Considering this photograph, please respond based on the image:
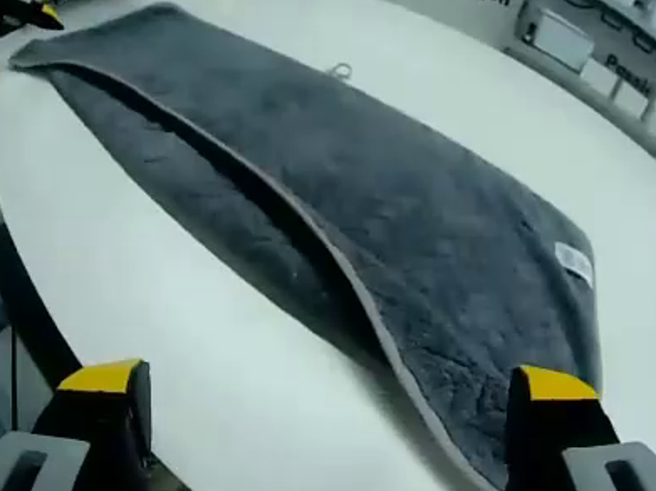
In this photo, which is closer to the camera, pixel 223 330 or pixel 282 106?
pixel 223 330

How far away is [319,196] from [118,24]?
18.30 inches

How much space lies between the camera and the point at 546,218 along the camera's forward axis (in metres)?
0.297

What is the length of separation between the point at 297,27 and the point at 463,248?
50.1cm

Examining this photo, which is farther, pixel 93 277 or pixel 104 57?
pixel 104 57

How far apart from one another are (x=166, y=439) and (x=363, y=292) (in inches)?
4.90

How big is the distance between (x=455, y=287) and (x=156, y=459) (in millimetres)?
193

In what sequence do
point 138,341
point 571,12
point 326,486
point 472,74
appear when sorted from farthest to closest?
point 571,12 > point 472,74 > point 138,341 > point 326,486

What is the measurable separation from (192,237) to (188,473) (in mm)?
135

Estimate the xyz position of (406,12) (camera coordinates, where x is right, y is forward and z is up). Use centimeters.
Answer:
(25.9, 92.5, 72.8)

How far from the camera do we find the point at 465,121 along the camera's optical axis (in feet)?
1.352

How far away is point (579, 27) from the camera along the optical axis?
1684 mm

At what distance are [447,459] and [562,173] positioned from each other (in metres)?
0.415

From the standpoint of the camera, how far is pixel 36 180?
195 mm

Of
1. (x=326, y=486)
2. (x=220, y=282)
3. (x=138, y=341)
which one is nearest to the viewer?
(x=326, y=486)

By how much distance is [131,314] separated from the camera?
0.533 feet

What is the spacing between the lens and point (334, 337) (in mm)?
185

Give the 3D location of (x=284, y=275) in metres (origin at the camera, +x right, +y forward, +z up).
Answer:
(-0.024, 0.199, -0.017)

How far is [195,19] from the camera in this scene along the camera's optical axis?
1.480ft

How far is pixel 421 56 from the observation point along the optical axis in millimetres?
578

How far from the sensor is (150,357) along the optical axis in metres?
0.151

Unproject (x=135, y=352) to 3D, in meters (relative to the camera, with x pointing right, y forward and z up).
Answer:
(-0.093, 0.150, -0.055)
